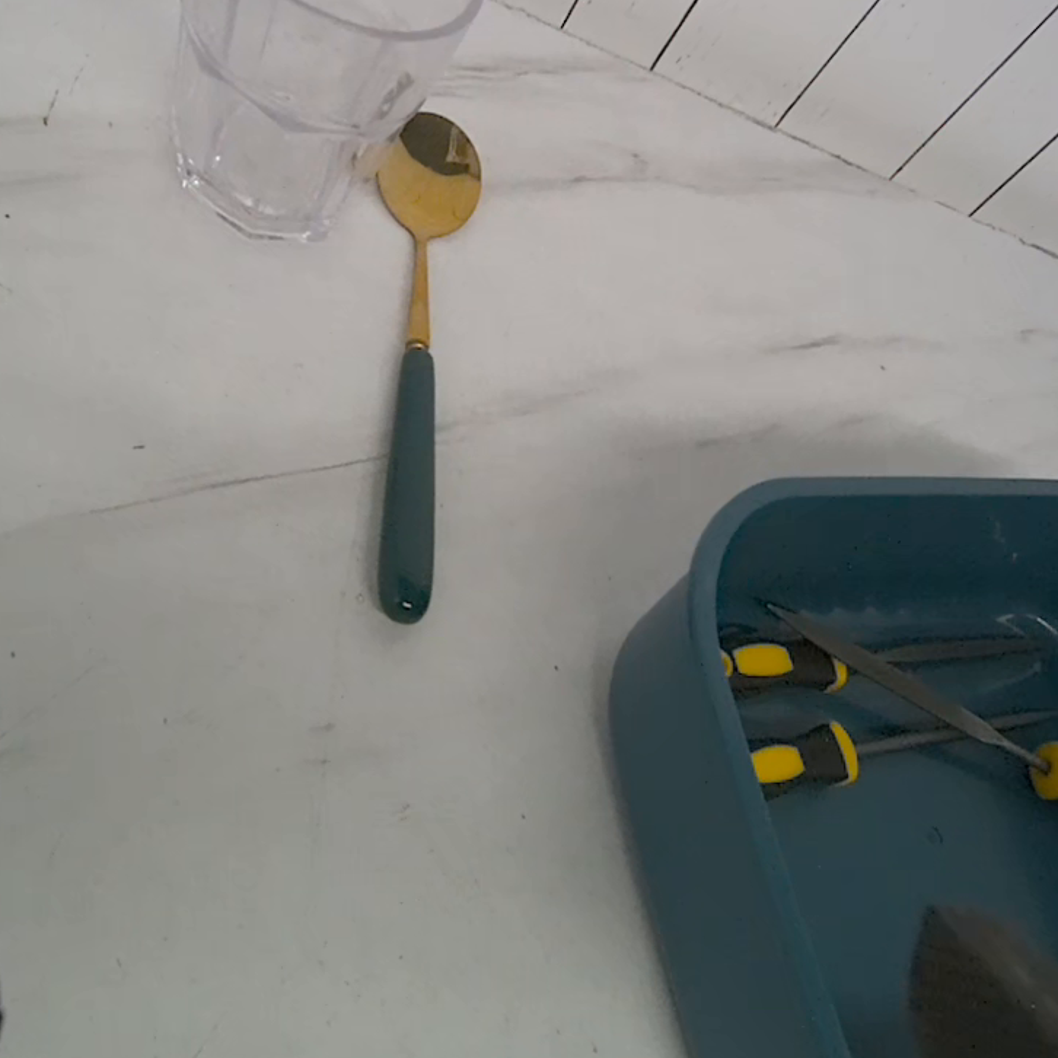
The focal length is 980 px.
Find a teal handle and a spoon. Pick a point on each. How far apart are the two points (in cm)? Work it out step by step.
Teal handle: pixel (408, 474), depth ≈ 28.2 cm
Spoon: pixel (427, 177), depth ≈ 34.3 cm
Offset across the image ≈ 9.3 cm
Depth offset = 34.3 − 28.2 = 6.1 cm
Distance = √(offset across the image² + depth offset²) = √(9.3² + 6.1²) = 11.1 cm
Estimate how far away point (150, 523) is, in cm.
25.4
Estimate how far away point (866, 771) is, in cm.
30.2
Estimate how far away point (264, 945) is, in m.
0.215
